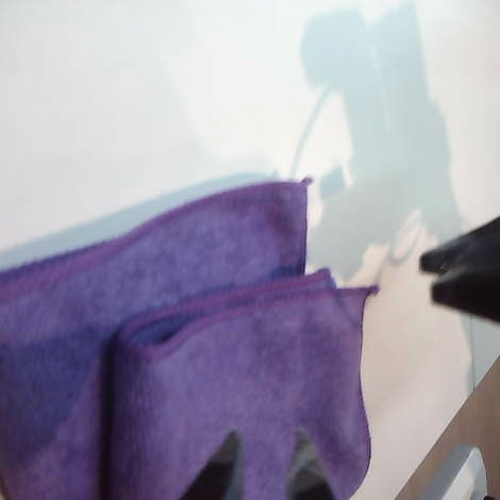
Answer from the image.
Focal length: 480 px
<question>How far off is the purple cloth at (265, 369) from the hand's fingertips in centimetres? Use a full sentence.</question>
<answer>The distance separating the purple cloth at (265, 369) from the fingertips is 10.9 cm.</answer>
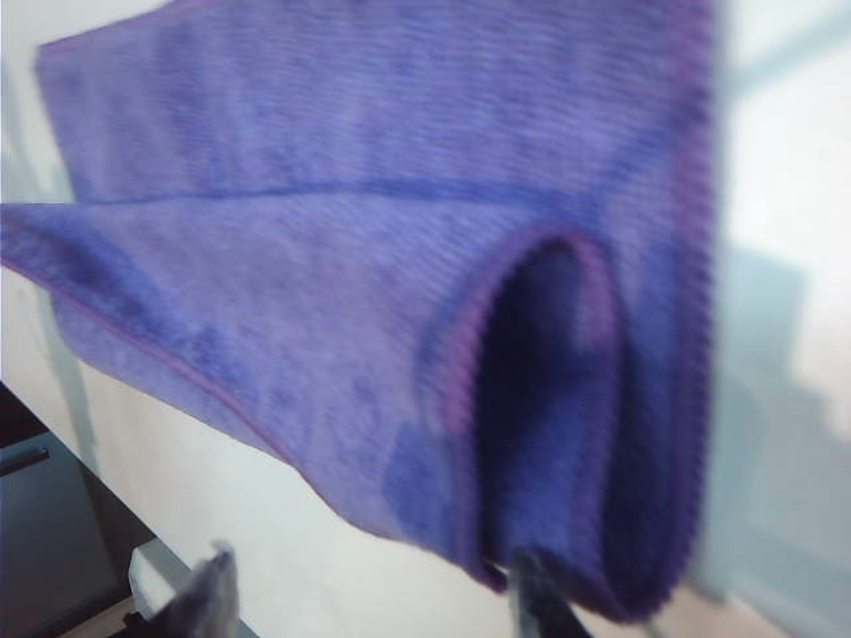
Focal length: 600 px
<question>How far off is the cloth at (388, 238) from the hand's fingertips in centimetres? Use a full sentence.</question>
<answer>The distance separating the cloth from the fingertips is 6.2 cm.</answer>
